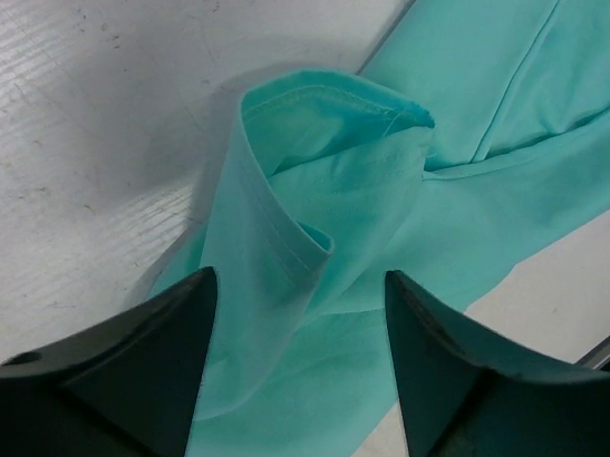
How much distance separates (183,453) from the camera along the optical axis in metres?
0.12

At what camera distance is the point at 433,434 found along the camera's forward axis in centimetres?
8.8

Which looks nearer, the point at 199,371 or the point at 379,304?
the point at 199,371

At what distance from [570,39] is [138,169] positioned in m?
0.24

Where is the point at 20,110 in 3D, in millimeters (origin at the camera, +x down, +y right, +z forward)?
(-42, -101, 156)

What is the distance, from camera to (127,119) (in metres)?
0.17

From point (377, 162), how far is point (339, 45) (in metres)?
0.06

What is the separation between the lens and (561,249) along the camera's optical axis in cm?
32.8

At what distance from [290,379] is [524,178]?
0.564ft

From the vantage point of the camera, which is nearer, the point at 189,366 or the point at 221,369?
the point at 189,366

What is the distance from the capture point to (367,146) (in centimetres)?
18.7

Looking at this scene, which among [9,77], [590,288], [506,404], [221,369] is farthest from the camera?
[590,288]

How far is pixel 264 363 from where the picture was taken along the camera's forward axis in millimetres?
177

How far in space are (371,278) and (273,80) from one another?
0.11 metres

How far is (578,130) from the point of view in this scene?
26.7 cm

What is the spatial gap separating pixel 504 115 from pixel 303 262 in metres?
0.16

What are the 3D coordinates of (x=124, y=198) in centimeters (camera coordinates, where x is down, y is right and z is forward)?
(-1.2, -7.5, 18.3)

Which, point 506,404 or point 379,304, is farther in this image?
point 379,304

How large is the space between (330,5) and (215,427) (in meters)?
0.21

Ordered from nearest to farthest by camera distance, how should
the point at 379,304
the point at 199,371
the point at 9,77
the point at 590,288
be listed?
the point at 199,371 → the point at 9,77 → the point at 379,304 → the point at 590,288

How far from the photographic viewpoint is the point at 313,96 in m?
0.18

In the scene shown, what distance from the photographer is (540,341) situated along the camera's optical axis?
0.37 m

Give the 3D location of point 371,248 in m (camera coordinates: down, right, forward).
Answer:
(0.009, 0.031, 0.200)
